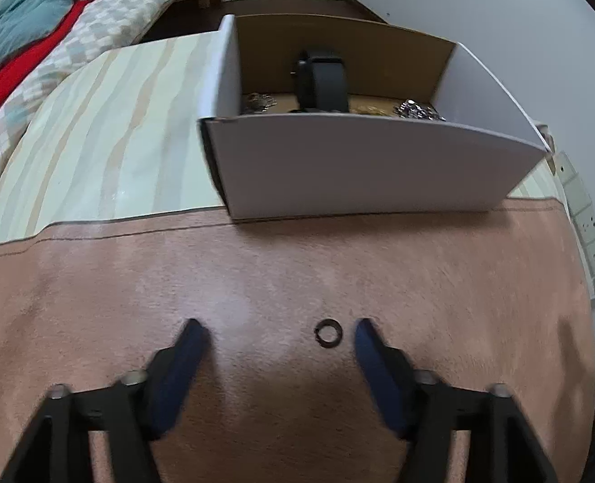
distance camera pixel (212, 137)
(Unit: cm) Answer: 9.2 cm
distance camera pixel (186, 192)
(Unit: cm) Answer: 15.3 cm
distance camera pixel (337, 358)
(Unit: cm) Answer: 12.1 cm
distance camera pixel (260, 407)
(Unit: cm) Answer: 10.8 cm
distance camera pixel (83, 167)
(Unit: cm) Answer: 15.8 cm
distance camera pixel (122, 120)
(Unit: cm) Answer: 18.0 cm
